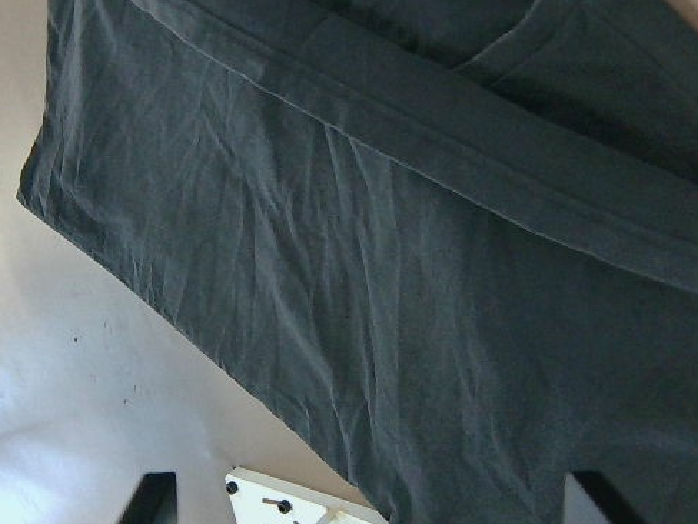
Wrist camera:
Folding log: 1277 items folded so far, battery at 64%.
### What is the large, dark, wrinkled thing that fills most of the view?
A piece of dark grey fabric

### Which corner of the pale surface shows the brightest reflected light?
The lower left corner shows the brightest reflected light.

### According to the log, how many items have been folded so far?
1277 items

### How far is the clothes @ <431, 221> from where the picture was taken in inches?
13.6

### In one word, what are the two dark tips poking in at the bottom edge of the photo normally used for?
Gripping

